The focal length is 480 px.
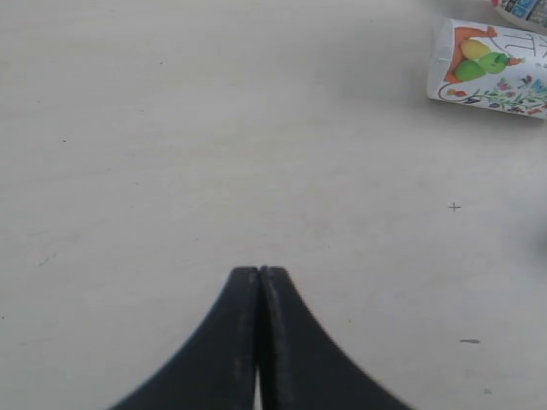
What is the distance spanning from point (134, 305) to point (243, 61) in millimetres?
253

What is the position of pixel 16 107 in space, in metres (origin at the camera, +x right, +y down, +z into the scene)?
(-0.227, -0.086, 0.413)

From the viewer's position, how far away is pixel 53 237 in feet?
1.176

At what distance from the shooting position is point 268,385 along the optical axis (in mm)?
93

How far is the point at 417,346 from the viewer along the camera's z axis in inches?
13.49

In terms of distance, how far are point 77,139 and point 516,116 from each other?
1.304ft

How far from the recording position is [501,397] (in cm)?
33.1

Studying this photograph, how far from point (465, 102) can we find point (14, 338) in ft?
1.338

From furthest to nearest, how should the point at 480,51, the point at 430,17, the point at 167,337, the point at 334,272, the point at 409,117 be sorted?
the point at 430,17 > the point at 409,117 > the point at 480,51 > the point at 334,272 > the point at 167,337

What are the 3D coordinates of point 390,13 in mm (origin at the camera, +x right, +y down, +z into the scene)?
(126, -207, 512)

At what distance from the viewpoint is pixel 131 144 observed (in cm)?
40.4

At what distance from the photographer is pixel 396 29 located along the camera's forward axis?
0.500 meters

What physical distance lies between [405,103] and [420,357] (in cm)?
22.9

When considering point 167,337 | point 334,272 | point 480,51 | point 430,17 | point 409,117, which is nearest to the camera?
point 167,337

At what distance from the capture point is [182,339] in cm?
33.1

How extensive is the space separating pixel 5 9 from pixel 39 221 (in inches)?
10.05

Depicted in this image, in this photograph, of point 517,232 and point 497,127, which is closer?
point 517,232

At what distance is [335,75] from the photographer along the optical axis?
46.1cm

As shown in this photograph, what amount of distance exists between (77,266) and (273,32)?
11.69 inches

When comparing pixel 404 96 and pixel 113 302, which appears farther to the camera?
pixel 404 96

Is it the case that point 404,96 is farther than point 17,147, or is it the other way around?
point 404,96

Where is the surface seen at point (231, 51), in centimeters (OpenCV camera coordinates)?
(-4.2, -15.3, 46.7)

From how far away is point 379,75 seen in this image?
0.466 m
